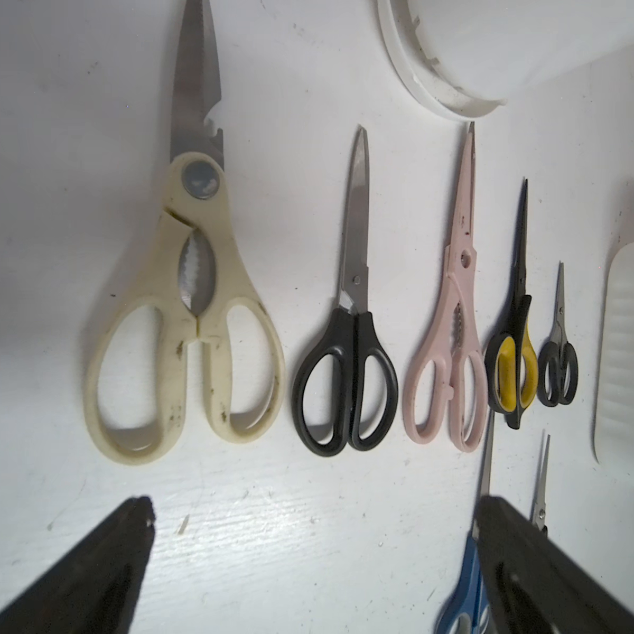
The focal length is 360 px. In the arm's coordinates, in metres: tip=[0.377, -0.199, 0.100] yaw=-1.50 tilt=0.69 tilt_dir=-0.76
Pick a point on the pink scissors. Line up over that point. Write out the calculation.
Pink scissors: at (450, 344)
Spot straight below the gripper: (228, 427)
Gap right in the image ≈ 0.156 m
Gap up in the image ≈ 0.025 m
Image right, in the arm's axes = (cos(yaw), sin(yaw)) = (cos(-1.50), sin(-1.50)) = (0.071, -0.997)
Image up, in the arm's axes = (-sin(yaw), cos(yaw)) = (0.997, 0.071)
Move = gap right * image right + gap up * image up = 0.156 * (0.071, -0.997) + 0.025 * (0.997, 0.071) = (0.036, -0.154) m
Target = tip + move = (0.377, -0.199) + (0.036, -0.154) = (0.413, -0.353) m
Length of the move = sqrt(0.036^2 + (-0.154)^2) = 0.158 m
Lined up already (within 0.02 m)? 0.158 >= 0.02, so no
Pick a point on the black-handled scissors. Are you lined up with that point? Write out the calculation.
Black-handled scissors: at (559, 362)
Spot straight below the gripper: (228, 427)
Gap right in the image ≈ 0.291 m
Gap up in the image ≈ 0.002 m
Image right, in the arm's axes = (cos(yaw), sin(yaw)) = (cos(-1.50), sin(-1.50)) = (0.071, -0.997)
Image up, in the arm's axes = (-sin(yaw), cos(yaw)) = (0.997, 0.071)
Move = gap right * image right + gap up * image up = 0.291 * (0.071, -0.997) + 0.002 * (0.997, 0.071) = (0.023, -0.290) m
Target = tip + move = (0.377, -0.199) + (0.023, -0.290) = (0.400, -0.489) m
Length of the move = sqrt(0.023^2 + (-0.290)^2) = 0.291 m
Lined up (within 0.02 m)? 0.291 >= 0.02, so no
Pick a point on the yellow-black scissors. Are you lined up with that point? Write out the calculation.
Yellow-black scissors: at (510, 384)
Spot straight below the gripper: (228, 427)
Gap right in the image ≈ 0.211 m
Gap up in the image ≈ -0.006 m (as if seen from straight overhead; perspective puts the point's pixel above the landing spot)
Image right, in the arm's axes = (cos(yaw), sin(yaw)) = (cos(-1.50), sin(-1.50)) = (0.071, -0.997)
Image up, in the arm's axes = (-sin(yaw), cos(yaw)) = (0.997, 0.071)
Move = gap right * image right + gap up * image up = 0.211 * (0.071, -0.997) + (-0.006) * (0.997, 0.071) = (0.009, -0.211) m
Target = tip + move = (0.377, -0.199) + (0.009, -0.211) = (0.386, -0.410) m
Length of the move = sqrt(0.009^2 + (-0.211)^2) = 0.211 m
Lined up (within 0.02 m)? 0.211 >= 0.02, so no
